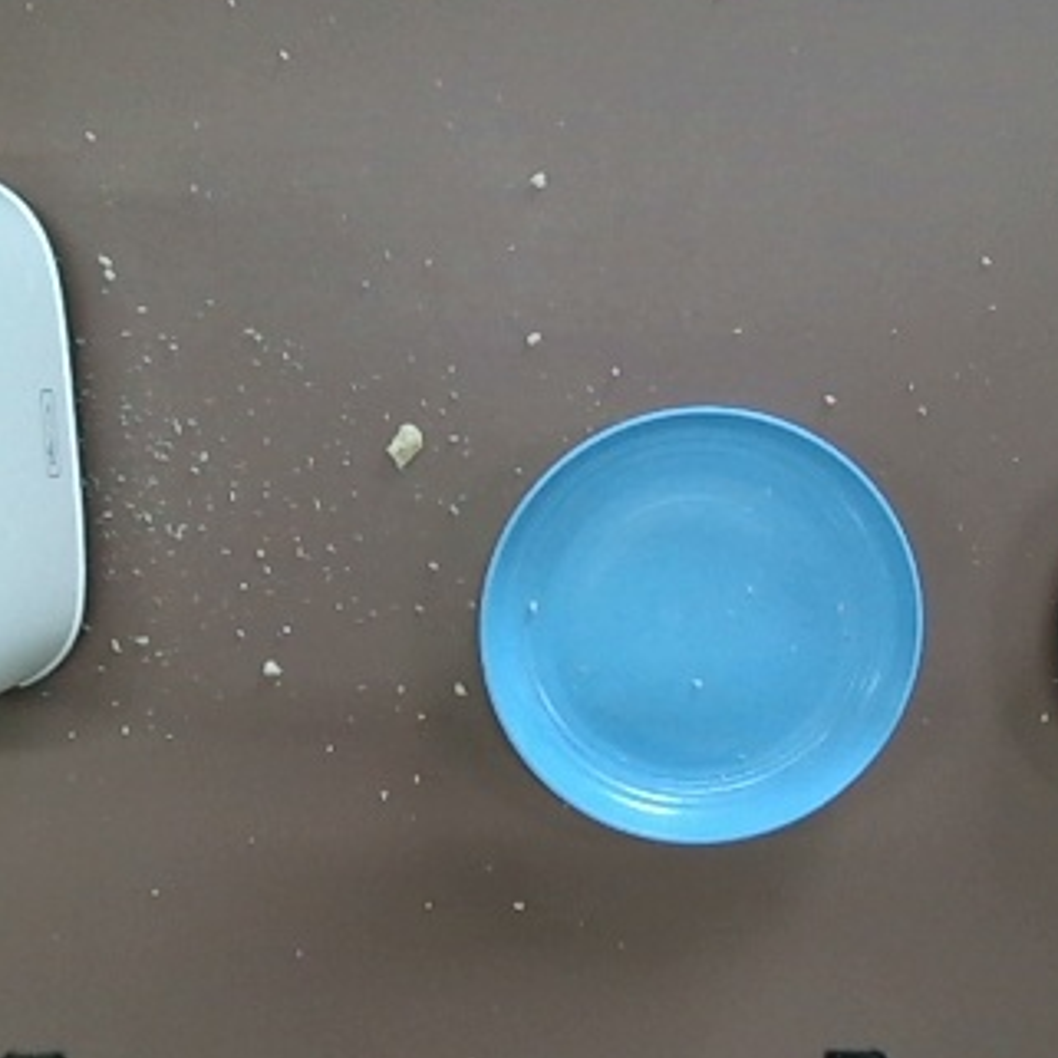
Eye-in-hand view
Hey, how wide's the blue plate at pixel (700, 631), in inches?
Approximately 7.6 inches

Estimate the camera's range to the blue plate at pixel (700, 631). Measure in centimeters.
Approximately 58.5 centimeters

